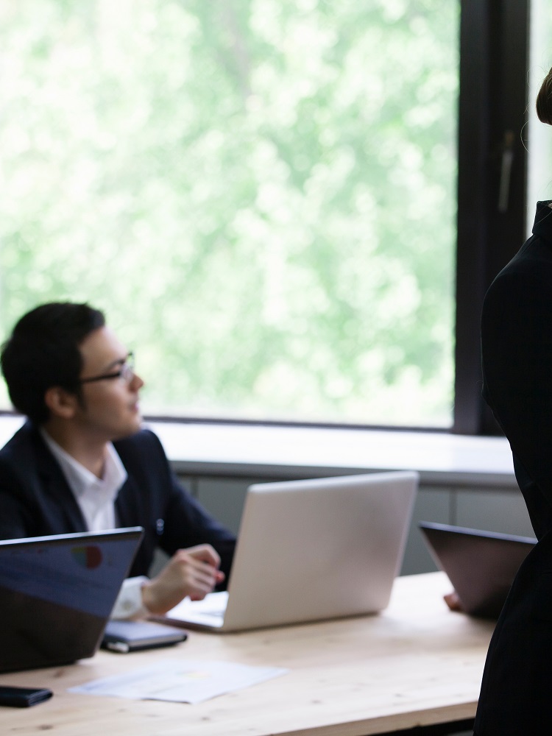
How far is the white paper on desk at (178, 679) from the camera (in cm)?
377.7
